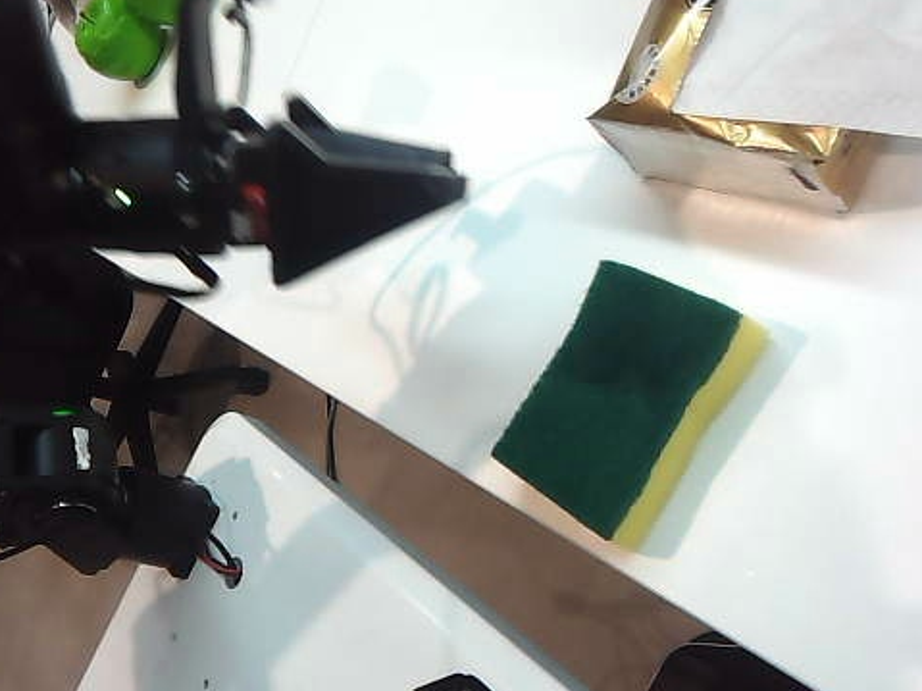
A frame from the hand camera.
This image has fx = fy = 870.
[request] If the sponge had been mistakenly moved to exactly where the tissue pack is, which way would it need to go back in the image, left or right?
[reply] left
[request] If you scatter-plot the objects' pixel coordinates on matplotlib's default y-up axes without inverting them, which of the sponge or the tissue pack is plotted higher?
[reply] the sponge
[request] Which has fewer pixel columns between it and the image's left edge: the sponge or the tissue pack?
[reply] the sponge
[request] In a top-to-bottom list of what's in the photo, would the tissue pack be placed ahead of the sponge?
[reply] yes
